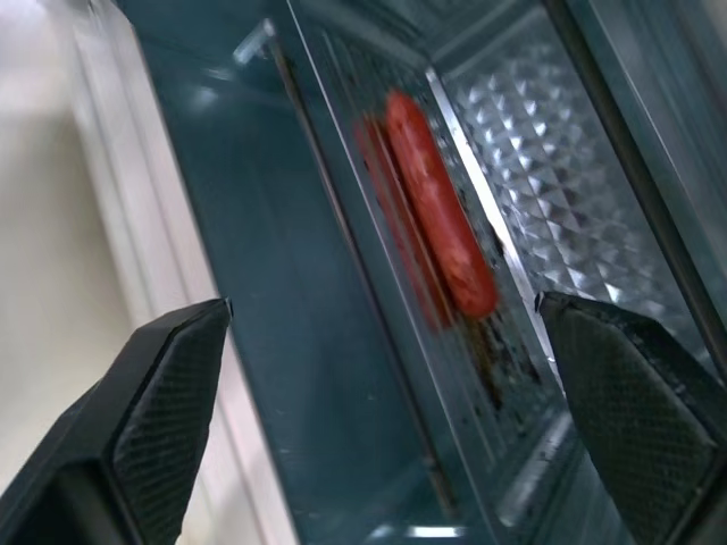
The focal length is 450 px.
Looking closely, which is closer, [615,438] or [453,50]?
[615,438]

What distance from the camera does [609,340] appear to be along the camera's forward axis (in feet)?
0.250

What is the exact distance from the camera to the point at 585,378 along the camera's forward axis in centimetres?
8.3

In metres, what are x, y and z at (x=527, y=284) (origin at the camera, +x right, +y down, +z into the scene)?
(0.122, 0.009, 0.321)

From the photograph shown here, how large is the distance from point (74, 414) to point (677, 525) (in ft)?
0.283

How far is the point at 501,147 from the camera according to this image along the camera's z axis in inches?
13.08

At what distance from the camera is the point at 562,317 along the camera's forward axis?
9.3 cm

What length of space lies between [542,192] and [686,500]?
0.287m

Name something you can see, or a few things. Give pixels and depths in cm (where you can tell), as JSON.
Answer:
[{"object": "tray", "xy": [506, 309]}, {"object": "red sausage", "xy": [437, 204], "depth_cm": 18.1}]

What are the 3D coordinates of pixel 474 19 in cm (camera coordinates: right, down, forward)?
(8.2, -17.9, 31.6)

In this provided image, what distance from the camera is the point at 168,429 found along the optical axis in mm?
69

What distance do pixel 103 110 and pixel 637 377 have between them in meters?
0.178

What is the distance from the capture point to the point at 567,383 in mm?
92

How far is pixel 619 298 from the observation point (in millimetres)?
289

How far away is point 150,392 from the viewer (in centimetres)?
6.5

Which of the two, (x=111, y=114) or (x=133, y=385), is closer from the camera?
(x=133, y=385)

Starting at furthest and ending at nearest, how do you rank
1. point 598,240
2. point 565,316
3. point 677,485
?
point 598,240 > point 565,316 > point 677,485
